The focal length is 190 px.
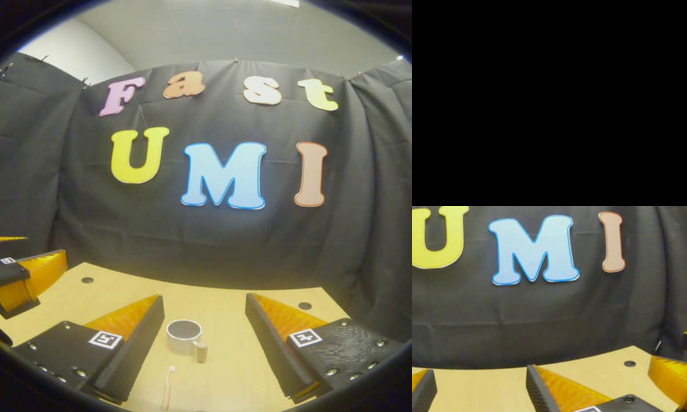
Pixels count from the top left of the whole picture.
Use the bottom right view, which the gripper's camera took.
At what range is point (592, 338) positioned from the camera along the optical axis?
938 millimetres

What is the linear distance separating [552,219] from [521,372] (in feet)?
2.502

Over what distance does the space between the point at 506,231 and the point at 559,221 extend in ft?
0.857

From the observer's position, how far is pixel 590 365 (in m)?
0.750

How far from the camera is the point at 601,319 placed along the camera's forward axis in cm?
93.1

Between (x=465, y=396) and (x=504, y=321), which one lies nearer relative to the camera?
(x=465, y=396)

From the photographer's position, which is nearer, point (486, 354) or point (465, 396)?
point (465, 396)

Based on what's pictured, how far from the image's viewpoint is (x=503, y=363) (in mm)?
835

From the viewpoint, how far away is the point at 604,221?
85.8 centimetres

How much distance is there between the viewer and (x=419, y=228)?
0.583m

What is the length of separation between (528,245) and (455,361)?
0.695 m

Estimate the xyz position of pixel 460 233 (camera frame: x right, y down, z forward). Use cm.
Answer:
(-36.0, -36.5, 66.2)

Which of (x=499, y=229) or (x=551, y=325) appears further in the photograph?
(x=551, y=325)

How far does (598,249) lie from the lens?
0.860 meters

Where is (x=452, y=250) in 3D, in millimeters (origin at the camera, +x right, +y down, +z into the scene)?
(-396, -275, 666)

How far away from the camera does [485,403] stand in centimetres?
49.2

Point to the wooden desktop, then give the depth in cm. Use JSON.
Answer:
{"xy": [468, 398], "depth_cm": 49.7}

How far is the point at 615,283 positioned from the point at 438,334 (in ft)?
2.925
